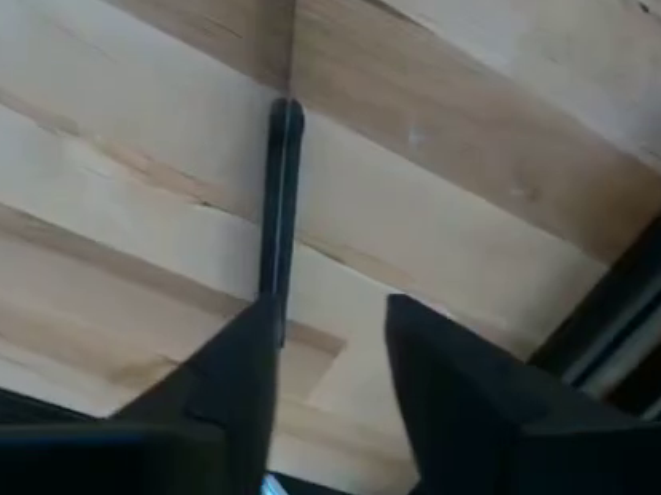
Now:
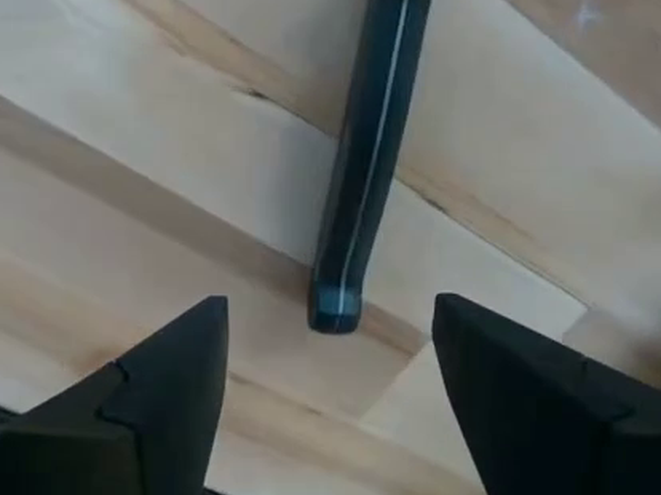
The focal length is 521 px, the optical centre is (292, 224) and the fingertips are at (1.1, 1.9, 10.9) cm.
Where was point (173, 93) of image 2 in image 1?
[153, 209]
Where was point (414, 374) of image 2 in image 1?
[339, 367]
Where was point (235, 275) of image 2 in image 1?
[207, 313]
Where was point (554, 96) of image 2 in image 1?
[404, 187]
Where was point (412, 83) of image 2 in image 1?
[295, 194]
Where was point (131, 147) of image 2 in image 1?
[131, 243]
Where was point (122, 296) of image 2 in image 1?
[136, 333]
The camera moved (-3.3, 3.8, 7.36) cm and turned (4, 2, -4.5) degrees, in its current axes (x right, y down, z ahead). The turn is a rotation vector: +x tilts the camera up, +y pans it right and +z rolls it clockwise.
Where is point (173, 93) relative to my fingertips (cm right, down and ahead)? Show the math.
In image 1: (153, 209)
Lens distortion: small
Corrected for the turn = (153, 209) rotated by (-4, -2, 4.5) degrees = (134, 234)
Disparity in y = 234 - 93 = 141 px
Pixels from centre = 234 - 224 = 10 px
Depth = (focal length * move down - pixels from centre * move ahead) / disparity = (521 * 3.8 - 10 * 7.36) / 141 = (1979.8 - 73.6) / 141 = 1906.2 / 141 = 13.5 cm
Right of the camera = (x - centre x) * depth / focal length = (173 - 292) * 13.5 / 521 = -3.1 cm
Down from the camera = (y - centre y) * depth / focal length = (93 - 224) * 13.5 / 521 = -3.4 cm
Offset = (right, down, depth) - fingertips = (-3.1, -3.4, 13.5) - (1.1, 1.9, 10.9) = (-4.2, -5.3, 2.6) cm
Between the fingers? no
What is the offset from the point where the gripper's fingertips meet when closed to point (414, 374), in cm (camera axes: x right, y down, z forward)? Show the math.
In image 1: (339, 367)
Lens distortion: small
Corrected for the turn = (339, 367) rotated by (-4, -2, 4.5) degrees = (309, 409)
Disparity in x = 309 - 414 = -105 px
Pixels from centre = 309 - 292 = 17 px
Depth = (focal length * move right - pixels from centre * move ahead) / disparity = (521 * (-3.3) - 17 * 7.36) / (-105) = (-1719.3 - 125.12) / (-105) = -1844.42 / (-105) = 17.6 cm
Right of the camera = (x - centre x) * depth / focal length = (414 - 292) * 17.6 / 521 = 4.1 cm
Down from the camera = (y - centre y) * depth / focal length = (374 - 224) * 17.6 / 521 = 5.1 cm
Offset = (right, down, depth) - fingertips = (4.1, 5.1, 17.6) - (1.1, 1.9, 10.9) = (3.0, 3.2, 6.7) cm
Between the fingers? no
